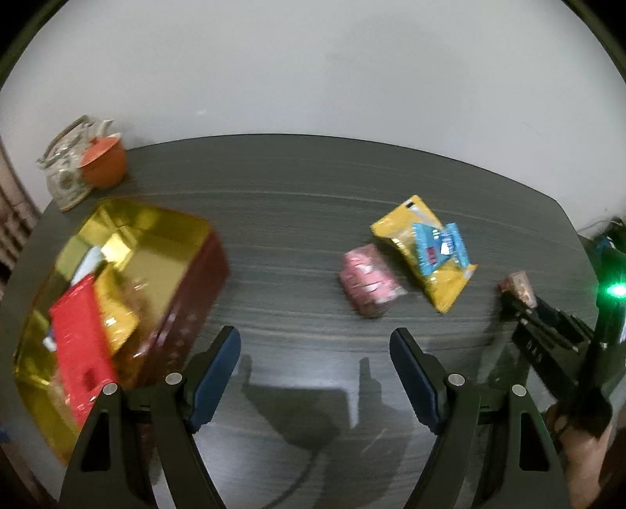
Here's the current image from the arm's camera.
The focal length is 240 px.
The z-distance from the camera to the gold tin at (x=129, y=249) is 8.0 inches.
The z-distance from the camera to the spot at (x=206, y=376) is 2.9 inches.
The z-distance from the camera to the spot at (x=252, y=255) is 8.3 inches.
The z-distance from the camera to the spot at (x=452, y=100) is 10.1 inches.
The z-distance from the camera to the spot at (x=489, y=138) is 11.5 inches.
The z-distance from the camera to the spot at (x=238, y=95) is 11.2 inches.
